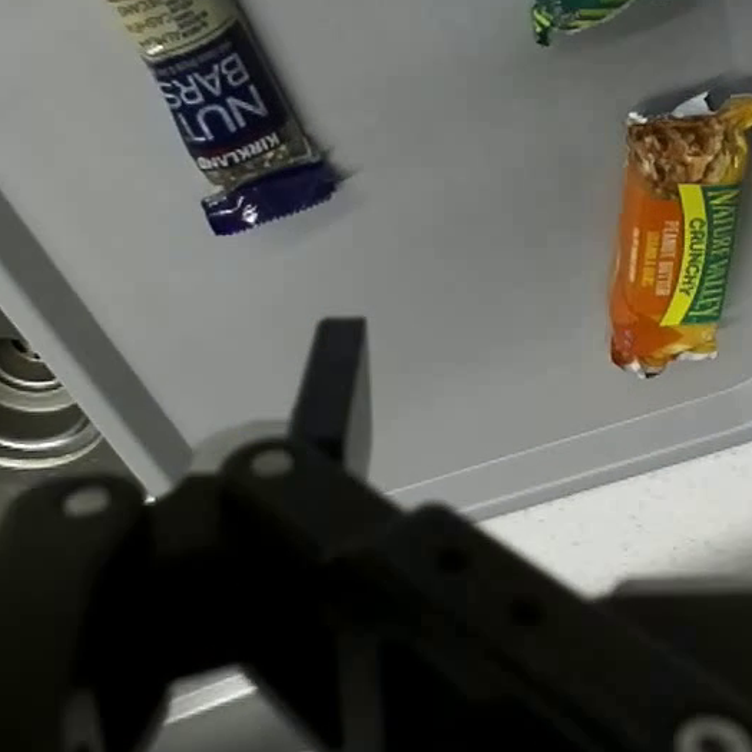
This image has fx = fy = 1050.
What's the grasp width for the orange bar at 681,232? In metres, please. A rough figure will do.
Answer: 0.04m
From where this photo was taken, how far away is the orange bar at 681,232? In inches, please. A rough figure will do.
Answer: 15in
